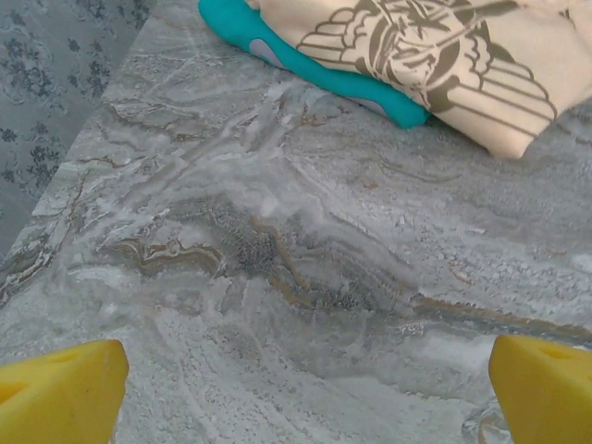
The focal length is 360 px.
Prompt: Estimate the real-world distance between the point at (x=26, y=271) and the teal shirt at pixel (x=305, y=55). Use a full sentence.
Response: The direct distance between the point at (x=26, y=271) and the teal shirt at pixel (x=305, y=55) works out to 10 inches.

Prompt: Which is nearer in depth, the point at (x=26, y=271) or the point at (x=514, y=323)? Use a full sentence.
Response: When the point at (x=26, y=271) and the point at (x=514, y=323) are compared by distance to the camera, the closer is the point at (x=514, y=323).

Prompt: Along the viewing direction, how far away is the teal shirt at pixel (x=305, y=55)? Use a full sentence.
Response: Seen from the camera, the teal shirt at pixel (x=305, y=55) lies at a depth of 10 inches.

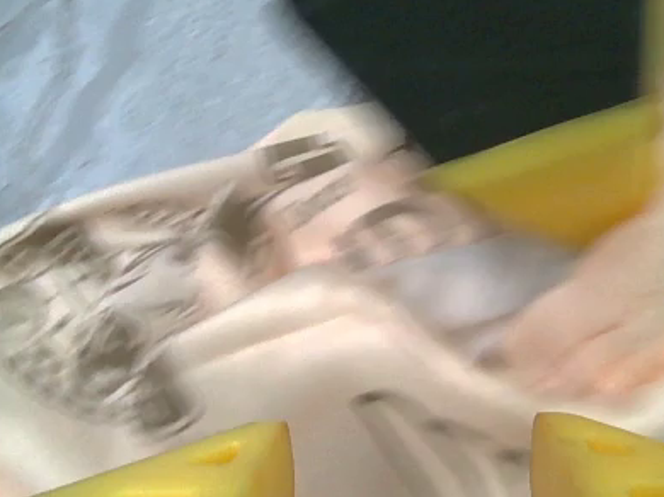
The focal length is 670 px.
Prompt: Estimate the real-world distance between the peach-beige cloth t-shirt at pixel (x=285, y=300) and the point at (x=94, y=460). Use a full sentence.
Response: The direct distance between the peach-beige cloth t-shirt at pixel (x=285, y=300) and the point at (x=94, y=460) works out to 3 inches.

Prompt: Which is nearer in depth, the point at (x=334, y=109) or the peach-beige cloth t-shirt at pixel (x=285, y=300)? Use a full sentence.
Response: When the point at (x=334, y=109) and the peach-beige cloth t-shirt at pixel (x=285, y=300) are compared by distance to the camera, the closer is the peach-beige cloth t-shirt at pixel (x=285, y=300).

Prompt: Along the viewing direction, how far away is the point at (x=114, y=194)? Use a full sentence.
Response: Seen from the camera, the point at (x=114, y=194) lies at a depth of 8 inches.

